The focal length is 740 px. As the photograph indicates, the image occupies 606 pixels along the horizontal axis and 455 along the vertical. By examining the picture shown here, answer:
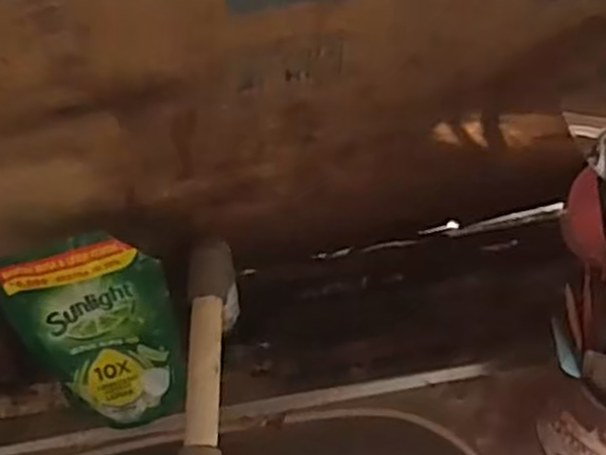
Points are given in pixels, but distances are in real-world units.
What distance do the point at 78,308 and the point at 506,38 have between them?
0.345 metres

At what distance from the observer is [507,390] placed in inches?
24.69

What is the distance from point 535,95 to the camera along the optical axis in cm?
55.4

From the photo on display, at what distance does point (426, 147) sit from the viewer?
0.568 meters

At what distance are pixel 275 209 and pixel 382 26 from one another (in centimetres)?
18.2

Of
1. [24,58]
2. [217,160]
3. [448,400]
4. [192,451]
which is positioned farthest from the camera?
[448,400]

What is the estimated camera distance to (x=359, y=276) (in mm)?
685

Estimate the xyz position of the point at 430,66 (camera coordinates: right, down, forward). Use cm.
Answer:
(8.1, -10.0, 49.8)

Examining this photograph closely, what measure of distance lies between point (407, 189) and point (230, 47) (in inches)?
9.35

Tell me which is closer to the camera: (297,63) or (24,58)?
(24,58)

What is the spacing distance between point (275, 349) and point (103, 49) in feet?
1.031

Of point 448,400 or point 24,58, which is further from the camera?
point 448,400

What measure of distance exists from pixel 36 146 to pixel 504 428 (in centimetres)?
42.2

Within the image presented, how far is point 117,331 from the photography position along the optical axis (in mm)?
565

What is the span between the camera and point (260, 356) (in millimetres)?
640

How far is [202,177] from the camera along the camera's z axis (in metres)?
0.535

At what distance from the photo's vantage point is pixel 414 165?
59.0 cm

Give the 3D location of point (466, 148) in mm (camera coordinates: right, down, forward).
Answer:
(123, -57, 580)

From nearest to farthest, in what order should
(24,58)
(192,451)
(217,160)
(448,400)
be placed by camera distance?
(24,58) < (192,451) < (217,160) < (448,400)

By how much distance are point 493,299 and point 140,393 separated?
12.52 inches

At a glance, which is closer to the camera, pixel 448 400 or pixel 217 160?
pixel 217 160

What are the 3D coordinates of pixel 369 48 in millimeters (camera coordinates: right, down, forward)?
(39, -105, 468)

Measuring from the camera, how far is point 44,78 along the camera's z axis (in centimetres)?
43.4
